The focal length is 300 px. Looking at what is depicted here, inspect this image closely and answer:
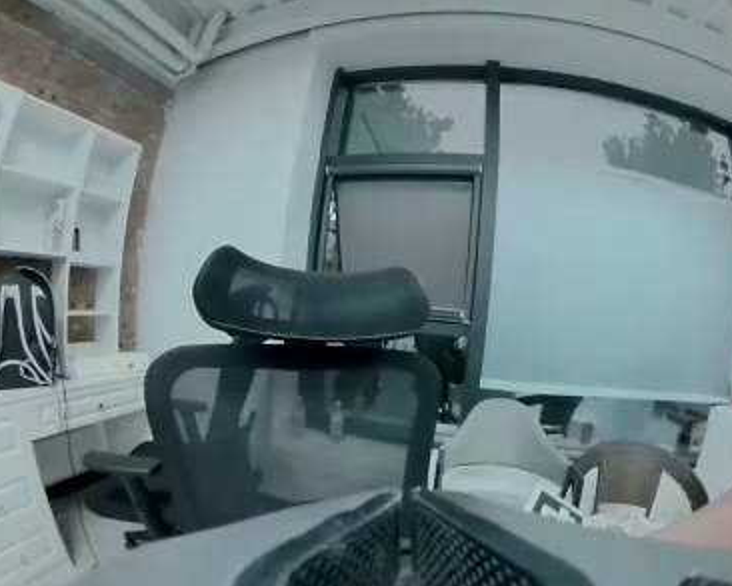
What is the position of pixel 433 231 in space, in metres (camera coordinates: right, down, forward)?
(0.342, -0.329, 1.555)

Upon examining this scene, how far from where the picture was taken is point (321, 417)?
19.55 inches

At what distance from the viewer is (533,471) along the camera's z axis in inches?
36.92

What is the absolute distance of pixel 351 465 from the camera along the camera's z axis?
485 mm

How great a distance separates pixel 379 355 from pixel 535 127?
161.3 cm

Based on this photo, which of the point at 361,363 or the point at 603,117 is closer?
the point at 361,363

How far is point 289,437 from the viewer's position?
470mm

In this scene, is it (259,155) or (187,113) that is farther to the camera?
(187,113)

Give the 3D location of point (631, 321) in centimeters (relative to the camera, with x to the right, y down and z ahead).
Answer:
(133.0, 9.3, 118.8)

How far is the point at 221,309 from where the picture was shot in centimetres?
40.1

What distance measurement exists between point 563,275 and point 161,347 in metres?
2.227

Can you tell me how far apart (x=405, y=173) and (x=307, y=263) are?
699mm

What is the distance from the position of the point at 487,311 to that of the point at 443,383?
0.421 metres

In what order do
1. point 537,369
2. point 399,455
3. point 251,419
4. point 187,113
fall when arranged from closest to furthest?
point 251,419
point 399,455
point 537,369
point 187,113

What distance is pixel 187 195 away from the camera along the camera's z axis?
5.426 ft

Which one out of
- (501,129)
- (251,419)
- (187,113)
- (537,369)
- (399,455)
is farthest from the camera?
(187,113)

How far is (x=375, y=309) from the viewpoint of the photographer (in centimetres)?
47.8

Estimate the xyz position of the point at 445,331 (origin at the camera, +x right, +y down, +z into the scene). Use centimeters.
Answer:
(38.6, 18.2, 143.6)

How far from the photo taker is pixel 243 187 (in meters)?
1.528

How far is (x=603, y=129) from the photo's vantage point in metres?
1.323

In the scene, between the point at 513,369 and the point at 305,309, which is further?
the point at 513,369

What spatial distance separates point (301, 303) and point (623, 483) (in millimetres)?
1349

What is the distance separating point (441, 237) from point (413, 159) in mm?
437
